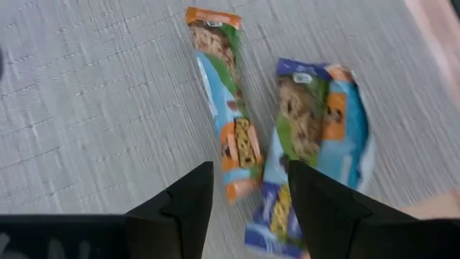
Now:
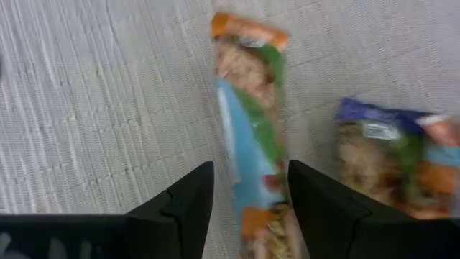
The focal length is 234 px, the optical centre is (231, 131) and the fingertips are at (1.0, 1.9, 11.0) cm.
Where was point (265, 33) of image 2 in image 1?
[224, 17]
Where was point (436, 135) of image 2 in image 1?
[336, 76]
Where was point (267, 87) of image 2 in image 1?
[226, 50]
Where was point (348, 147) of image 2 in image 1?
[283, 89]
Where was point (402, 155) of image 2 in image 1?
[318, 92]
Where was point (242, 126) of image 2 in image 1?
[213, 76]
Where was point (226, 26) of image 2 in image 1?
[196, 15]
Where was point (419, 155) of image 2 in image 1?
[327, 91]
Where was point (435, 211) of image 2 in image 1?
[335, 123]
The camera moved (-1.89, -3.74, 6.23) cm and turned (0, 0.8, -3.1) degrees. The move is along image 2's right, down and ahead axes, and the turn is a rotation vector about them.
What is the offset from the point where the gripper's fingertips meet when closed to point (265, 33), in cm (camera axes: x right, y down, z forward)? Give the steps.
Match in image 1: (224, 17)
Lens distortion: small
Without the rotation = (224, 17) rotated by (0, -0.8, 3.1) degrees = (227, 17)
Parallax in x = 227 - 265 = -38 px
Pixels from centre = 227 - 231 = -4 px
Depth = (focal length * move right - pixels from centre * move ahead) / parallax = (234 * (-1.89) - (-4) * 6.23) / (-38) = (-442.26 - (-24.92)) / (-38) = -417.34 / (-38) = 11.0 cm
Right of the camera = (x - centre x) * depth / focal length = (265 - 231) * 11.0 / 234 = 1.6 cm
Down from the camera = (y - centre y) * depth / focal length = (33 - 131) * 11.0 / 234 = -4.6 cm
Offset = (right, down, depth) - fingertips = (1.6, -4.6, 11.0) - (1.0, 1.9, 11.0) = (0.6, -6.5, 0.0) cm
Between the fingers? no
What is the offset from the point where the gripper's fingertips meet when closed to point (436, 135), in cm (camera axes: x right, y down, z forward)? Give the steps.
Match in image 1: (336, 76)
Lens distortion: small
Without the rotation = (336, 76) rotated by (0, -0.8, 3.1) degrees = (335, 82)
Parallax in x = 335 - 436 = -101 px
Pixels from centre = 335 - 231 = 104 px
Depth = (focal length * move right - pixels from centre * move ahead) / parallax = (234 * (-1.89) - 104 * 6.23) / (-101) = (-442.26 - 647.92) / (-101) = -1090.18 / (-101) = 10.8 cm
Right of the camera = (x - centre x) * depth / focal length = (436 - 231) * 10.8 / 234 = 9.5 cm
Down from the camera = (y - centre y) * depth / focal length = (135 - 131) * 10.8 / 234 = 0.2 cm
Offset = (right, down, depth) - fingertips = (9.5, 0.2, 10.8) - (1.0, 1.9, 11.0) = (8.5, -1.7, -0.2) cm
Between the fingers? no
